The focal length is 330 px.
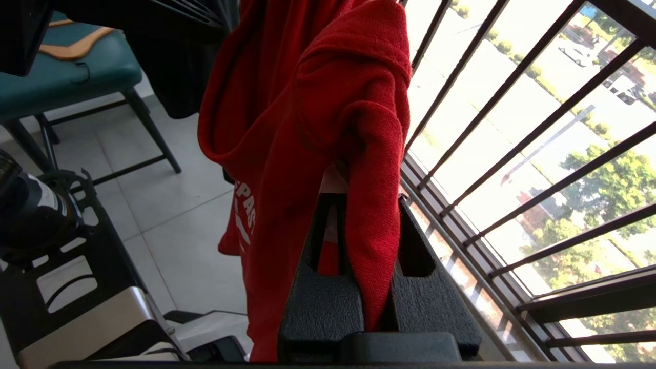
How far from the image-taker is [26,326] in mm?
415

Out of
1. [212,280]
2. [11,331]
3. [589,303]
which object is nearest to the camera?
[11,331]

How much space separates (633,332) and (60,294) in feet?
3.797

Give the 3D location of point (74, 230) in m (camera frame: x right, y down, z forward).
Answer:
(-0.376, 0.066, 0.471)

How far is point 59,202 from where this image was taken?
1.496ft

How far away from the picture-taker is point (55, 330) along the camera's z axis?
41.3 cm

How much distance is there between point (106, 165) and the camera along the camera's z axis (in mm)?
1382

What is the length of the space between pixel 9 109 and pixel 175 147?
70.2 centimetres

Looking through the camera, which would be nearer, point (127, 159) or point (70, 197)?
point (70, 197)

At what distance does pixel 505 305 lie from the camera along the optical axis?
103.6cm

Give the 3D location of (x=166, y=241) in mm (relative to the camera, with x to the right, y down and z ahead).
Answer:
(-664, 224, 1307)

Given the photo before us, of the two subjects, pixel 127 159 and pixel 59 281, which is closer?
pixel 59 281

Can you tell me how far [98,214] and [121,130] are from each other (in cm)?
118.5

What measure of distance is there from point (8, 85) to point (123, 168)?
1.882ft

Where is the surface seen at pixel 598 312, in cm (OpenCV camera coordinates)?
(67.1, 32.3, 83.6)

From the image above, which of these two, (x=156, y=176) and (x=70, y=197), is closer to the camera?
(x=70, y=197)

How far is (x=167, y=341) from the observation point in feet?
1.424

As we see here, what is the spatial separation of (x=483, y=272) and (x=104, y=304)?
1029 mm

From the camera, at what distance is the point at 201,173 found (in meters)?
1.481

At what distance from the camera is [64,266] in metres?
0.459

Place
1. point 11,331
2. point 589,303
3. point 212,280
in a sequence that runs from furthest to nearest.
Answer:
point 212,280
point 589,303
point 11,331

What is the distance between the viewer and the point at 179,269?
1.256m

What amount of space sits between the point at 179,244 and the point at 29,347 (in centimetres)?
93.7
